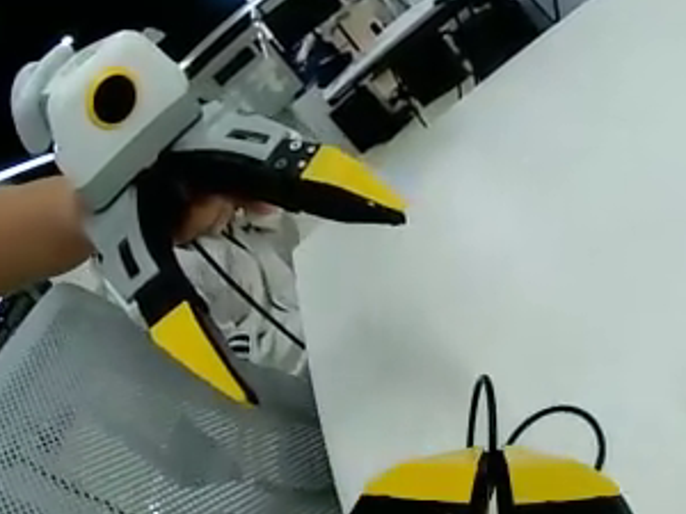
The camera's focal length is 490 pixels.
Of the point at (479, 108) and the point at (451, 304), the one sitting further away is the point at (479, 108).
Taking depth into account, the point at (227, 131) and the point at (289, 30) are 343.0 cm apart.
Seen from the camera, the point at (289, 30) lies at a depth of 325.8 cm.
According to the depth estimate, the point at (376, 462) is 22.1 cm from the camera.
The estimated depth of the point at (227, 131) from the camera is 22.9 cm.
